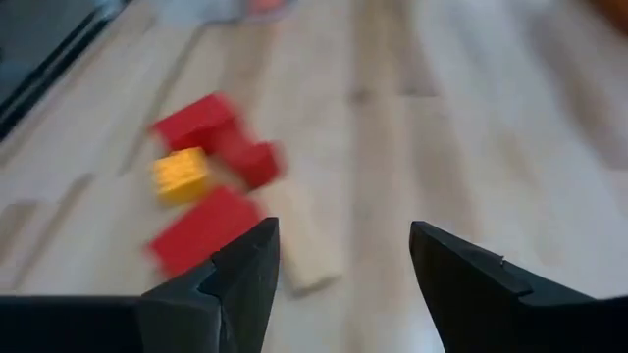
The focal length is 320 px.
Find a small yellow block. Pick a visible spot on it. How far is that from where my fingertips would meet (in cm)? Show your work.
Where the fingertips would meet: at (349, 233), depth ~ 10.9 cm
Small yellow block: at (180, 171), depth ~ 22.8 cm
Ahead = object depth - fingertip depth = 22.8 - 10.9 = 11.9 cm
Right of the fingertips ~ -11.0 cm
Down from the fingertips ~ -2.4 cm
Straight-line distance = sqrt(ahead**2 + right**2 + down**2) = sqrt(11.9**2 + (-11.0)**2 + (-2.4)**2) = 16.4 cm
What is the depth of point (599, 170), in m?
0.22
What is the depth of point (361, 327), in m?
0.17
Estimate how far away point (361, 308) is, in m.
0.18
